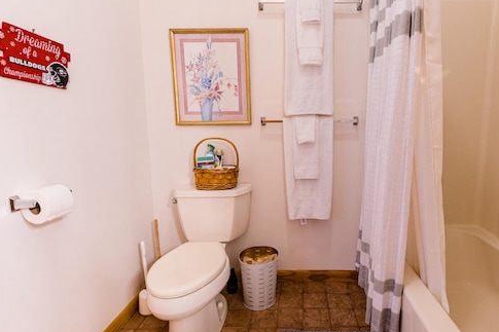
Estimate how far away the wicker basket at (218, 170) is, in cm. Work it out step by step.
Opposite edges: (215, 137), (215, 190)
True size ≈ 33.2 cm
Size in pixels = 190 − 137 = 53 px
Focal length ≈ 250 px
Depth = focal length × true size ÷ size in pixels = 250 × 33.2 ÷ 53 = 156.6 cm
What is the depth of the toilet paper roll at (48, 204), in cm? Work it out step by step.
Opposite edges: (20, 211), (74, 197)
True size ≈ 20.2 cm
Size in pixels = √((74 − 20)² + (211 − 197)²) = 56 px
Depth = focal length × true size ÷ size in pixels = 250 × 20.2 ÷ 56 = 90.2 cm
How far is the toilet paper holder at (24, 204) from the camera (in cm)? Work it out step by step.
Opposite edges: (9, 204), (39, 204)
True size ≈ 10.3 cm
Size in pixels = 39 − 9 = 30 px
Depth = focal length × true size ÷ size in pixels = 250 × 10.3 ÷ 30 = 85.8 cm
